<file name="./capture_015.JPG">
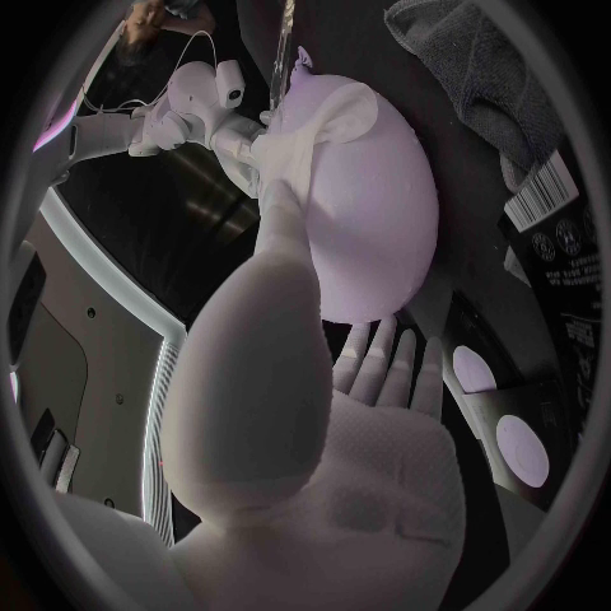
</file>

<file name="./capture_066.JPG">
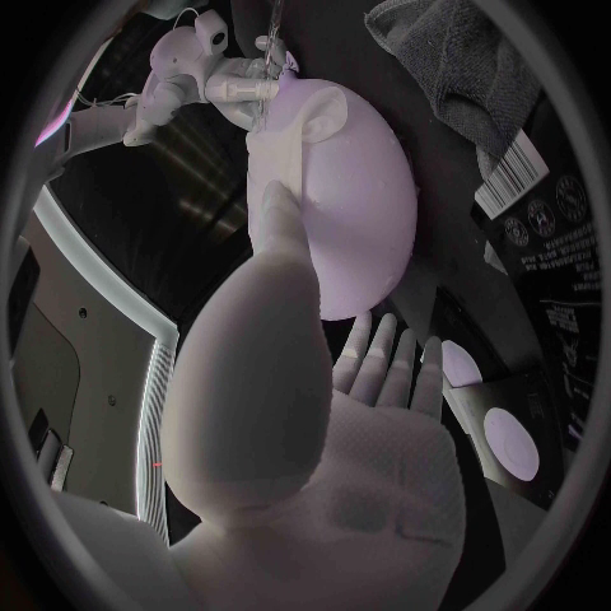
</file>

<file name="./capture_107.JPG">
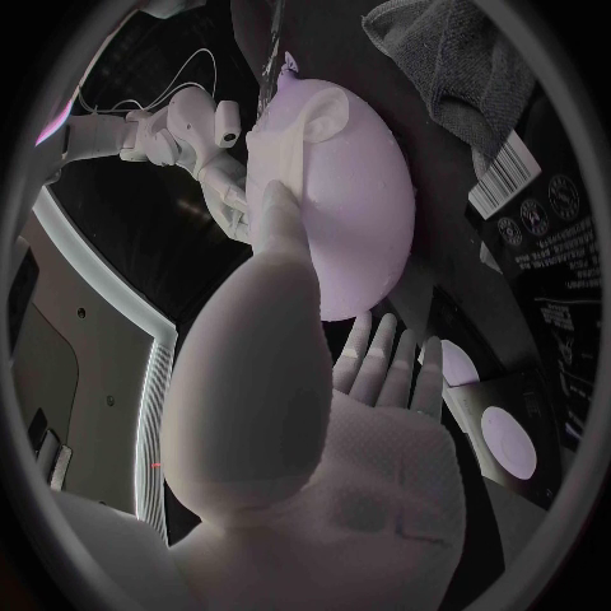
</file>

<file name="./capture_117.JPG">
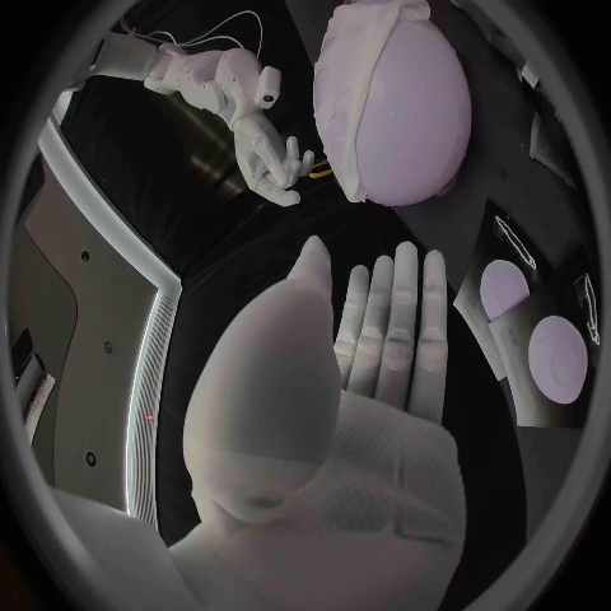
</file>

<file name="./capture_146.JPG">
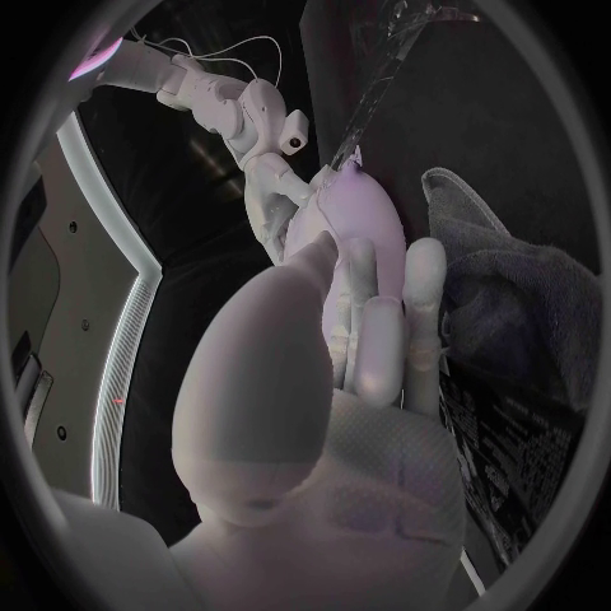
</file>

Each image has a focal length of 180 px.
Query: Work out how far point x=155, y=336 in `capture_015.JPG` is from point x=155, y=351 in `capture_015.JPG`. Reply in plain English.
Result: Estimated: 10.4 centimeters.
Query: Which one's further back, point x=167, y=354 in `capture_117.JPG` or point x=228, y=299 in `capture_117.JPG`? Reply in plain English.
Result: I'd go with point x=167, y=354 in `capture_117.JPG`.
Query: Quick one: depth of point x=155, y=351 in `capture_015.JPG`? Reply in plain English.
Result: Point x=155, y=351 in `capture_015.JPG` sits about 111.3 centimeters away.
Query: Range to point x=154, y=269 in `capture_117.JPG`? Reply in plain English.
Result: It's 109.7 centimeters away.
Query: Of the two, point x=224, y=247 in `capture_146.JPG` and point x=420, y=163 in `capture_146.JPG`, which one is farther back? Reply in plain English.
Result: That would be point x=224, y=247 in `capture_146.JPG`.
